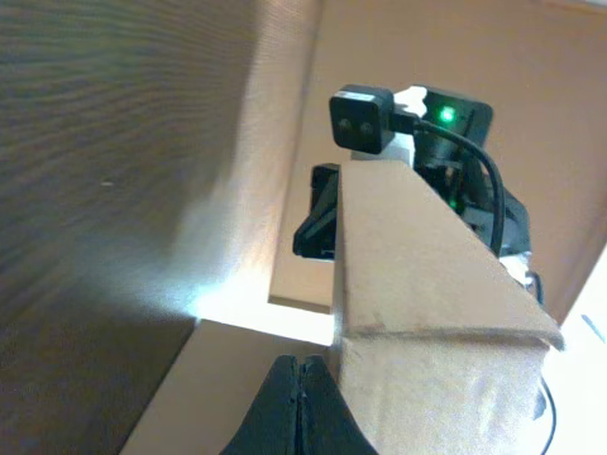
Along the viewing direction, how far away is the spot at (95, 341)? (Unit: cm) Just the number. 14.9
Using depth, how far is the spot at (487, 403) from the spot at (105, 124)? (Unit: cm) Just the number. 12.9
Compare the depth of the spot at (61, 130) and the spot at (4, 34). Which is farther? spot at (61, 130)
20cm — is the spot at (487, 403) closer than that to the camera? Yes
